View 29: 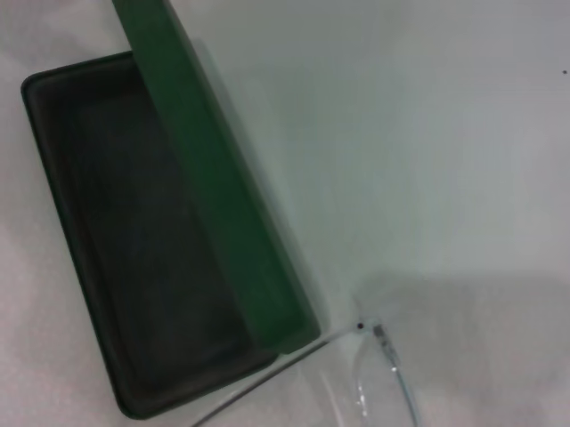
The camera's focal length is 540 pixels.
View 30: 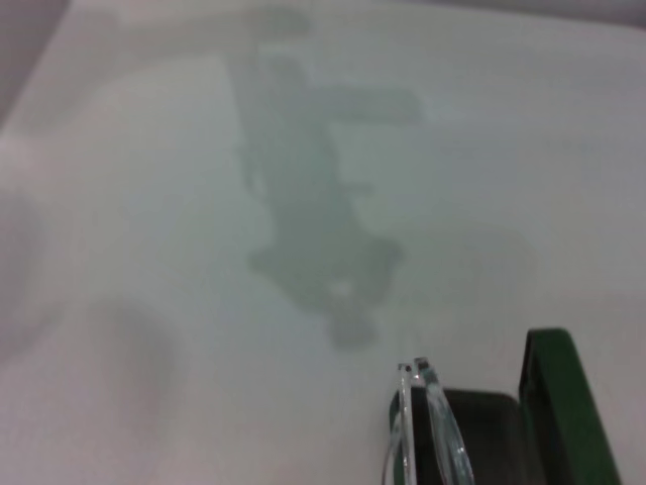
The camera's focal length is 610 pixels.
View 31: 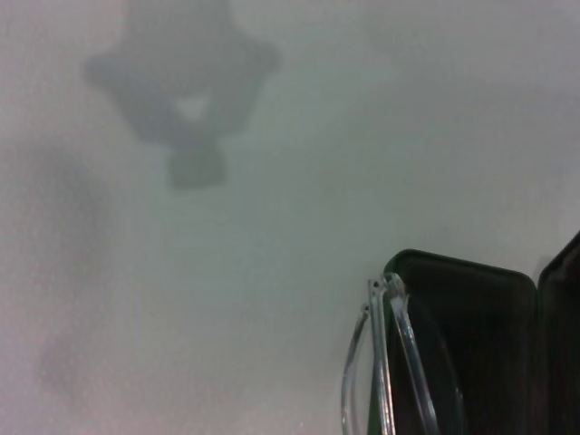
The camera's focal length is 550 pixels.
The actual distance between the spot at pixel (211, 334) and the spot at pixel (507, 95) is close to 199mm.
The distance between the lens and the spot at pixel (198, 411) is 225mm.
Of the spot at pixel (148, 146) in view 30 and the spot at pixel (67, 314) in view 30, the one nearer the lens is the spot at pixel (67, 314) in view 30.
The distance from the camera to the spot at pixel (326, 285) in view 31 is 249mm.
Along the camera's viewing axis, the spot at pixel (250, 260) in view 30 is 360mm out.
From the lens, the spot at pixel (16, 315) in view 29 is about 234mm away.
